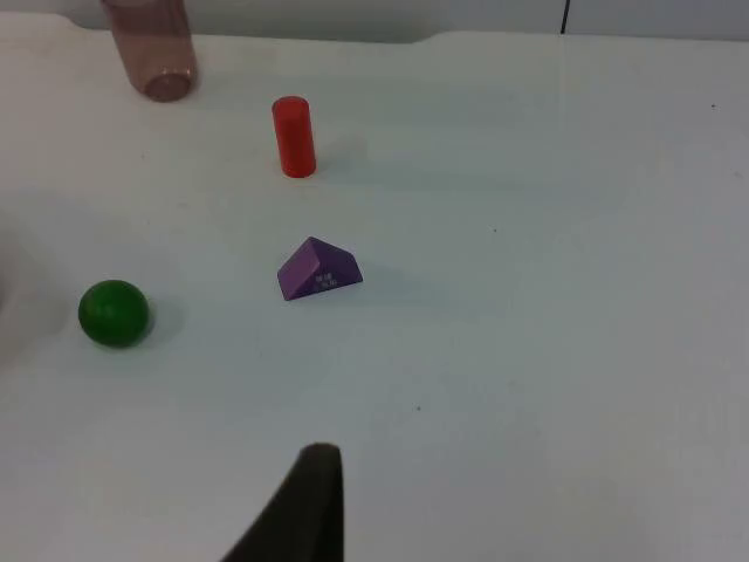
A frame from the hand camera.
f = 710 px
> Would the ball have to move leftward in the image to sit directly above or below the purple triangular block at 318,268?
no
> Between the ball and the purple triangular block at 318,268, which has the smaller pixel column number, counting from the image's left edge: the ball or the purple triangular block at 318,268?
the ball
